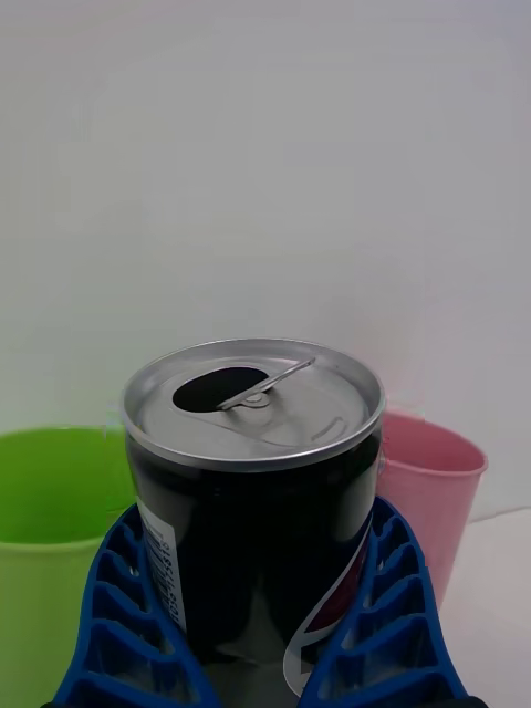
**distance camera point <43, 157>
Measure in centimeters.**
It's roughly 33.3 cm from the lens.

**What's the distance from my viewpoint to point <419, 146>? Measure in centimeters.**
It's about 49.8 cm away.

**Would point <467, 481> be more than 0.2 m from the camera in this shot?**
yes

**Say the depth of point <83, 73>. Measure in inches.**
13.2 in.

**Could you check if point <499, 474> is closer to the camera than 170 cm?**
yes

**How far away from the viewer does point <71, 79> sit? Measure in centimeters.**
About 33.2 cm.

